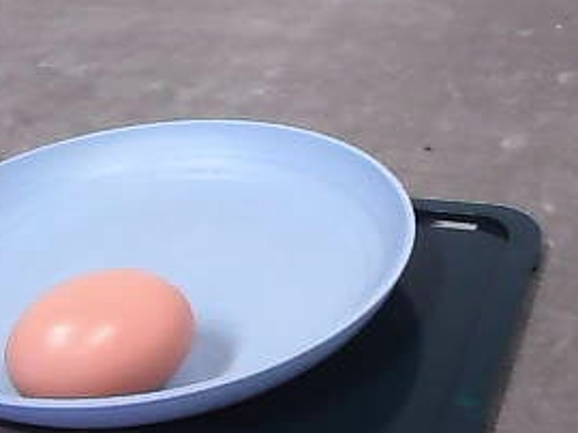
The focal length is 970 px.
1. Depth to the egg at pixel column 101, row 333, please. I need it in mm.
The egg at pixel column 101, row 333 sits about 289 mm away.
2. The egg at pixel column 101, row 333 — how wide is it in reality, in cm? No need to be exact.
Around 5 cm across.
